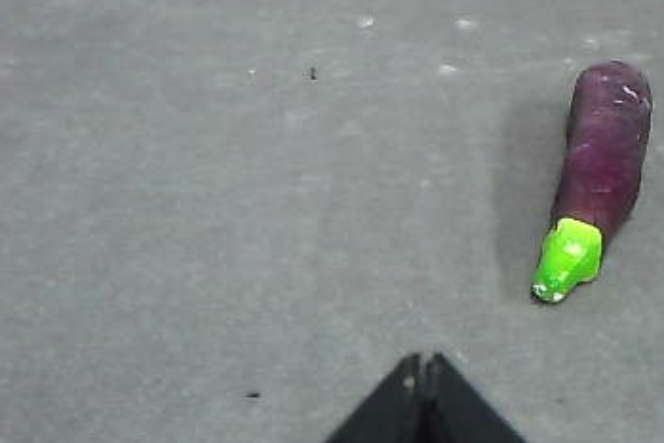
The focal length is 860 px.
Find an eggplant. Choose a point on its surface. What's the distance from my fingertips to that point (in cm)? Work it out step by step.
Where the fingertips would meet: pixel (422, 382), depth: about 13.3 cm
Eggplant: pixel (600, 175), depth: about 34.8 cm
Ahead = object depth - fingertip depth = 34.8 - 13.3 = 21.5 cm
Right of the fingertips: about 7.1 cm
Down from the fingertips: about -4.0 cm
Distance = sqrt(ahead^2 + right^2 + down^2) = sqrt(21.5^2 + 7.1^2 + (-4.0)^2) = 23.0 cm
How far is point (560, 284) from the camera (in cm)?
31.8
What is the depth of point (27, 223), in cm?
35.1
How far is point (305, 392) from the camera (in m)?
0.281
